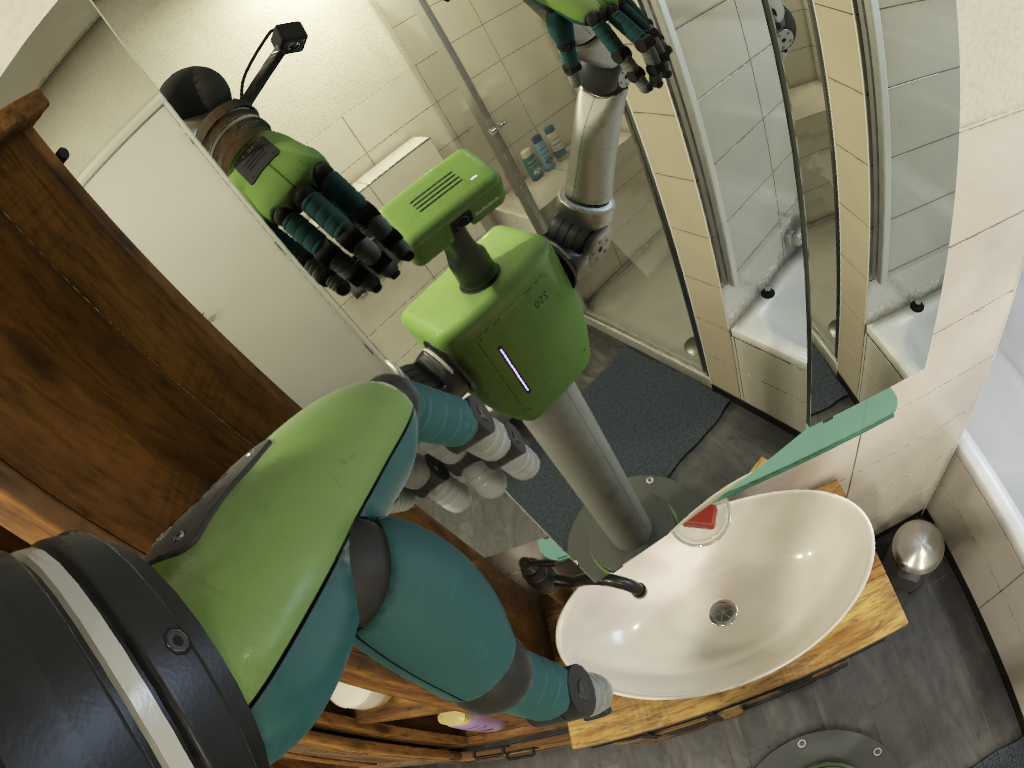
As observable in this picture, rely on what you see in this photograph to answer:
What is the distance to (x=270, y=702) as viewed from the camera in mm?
62

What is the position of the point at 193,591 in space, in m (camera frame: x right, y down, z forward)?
(-0.048, 0.031, 0.066)

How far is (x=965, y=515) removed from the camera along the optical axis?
1.10m

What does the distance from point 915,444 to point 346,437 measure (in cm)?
135.2

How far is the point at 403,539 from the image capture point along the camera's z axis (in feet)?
0.32

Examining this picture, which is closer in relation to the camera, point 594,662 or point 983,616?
point 594,662

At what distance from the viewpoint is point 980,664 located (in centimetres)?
101.3

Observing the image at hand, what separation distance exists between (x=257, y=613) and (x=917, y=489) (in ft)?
5.61

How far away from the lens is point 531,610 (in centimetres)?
108.4

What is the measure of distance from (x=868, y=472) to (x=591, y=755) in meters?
1.23

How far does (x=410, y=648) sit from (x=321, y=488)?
35mm

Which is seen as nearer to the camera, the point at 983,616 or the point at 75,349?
the point at 75,349

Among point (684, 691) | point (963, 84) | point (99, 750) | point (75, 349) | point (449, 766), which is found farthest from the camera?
point (449, 766)

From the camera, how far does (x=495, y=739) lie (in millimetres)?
1083

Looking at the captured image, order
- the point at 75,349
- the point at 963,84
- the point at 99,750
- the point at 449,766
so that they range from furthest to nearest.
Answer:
the point at 449,766, the point at 963,84, the point at 75,349, the point at 99,750

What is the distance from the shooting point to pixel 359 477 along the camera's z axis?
0.10 metres

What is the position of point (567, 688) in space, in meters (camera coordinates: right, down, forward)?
(0.015, 0.083, 0.128)

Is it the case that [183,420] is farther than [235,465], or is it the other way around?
[183,420]

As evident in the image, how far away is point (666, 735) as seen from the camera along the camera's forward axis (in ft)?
3.66

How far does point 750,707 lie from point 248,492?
1745mm

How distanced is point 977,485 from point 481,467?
1514 millimetres

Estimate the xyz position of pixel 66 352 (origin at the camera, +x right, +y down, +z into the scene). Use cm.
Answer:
(-35.9, -2.5, 32.1)

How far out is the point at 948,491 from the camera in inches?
46.63
